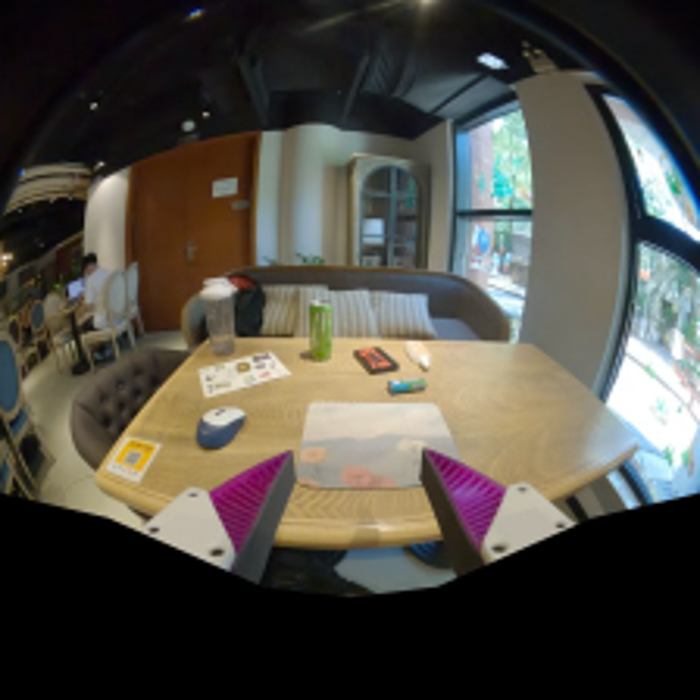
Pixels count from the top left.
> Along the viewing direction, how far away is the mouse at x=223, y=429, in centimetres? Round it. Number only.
42
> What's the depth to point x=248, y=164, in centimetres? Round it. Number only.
262
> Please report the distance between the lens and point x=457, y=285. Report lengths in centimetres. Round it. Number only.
171
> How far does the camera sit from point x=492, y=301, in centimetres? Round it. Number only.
144
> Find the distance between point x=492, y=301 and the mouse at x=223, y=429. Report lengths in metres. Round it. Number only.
1.53
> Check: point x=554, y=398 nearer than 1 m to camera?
yes
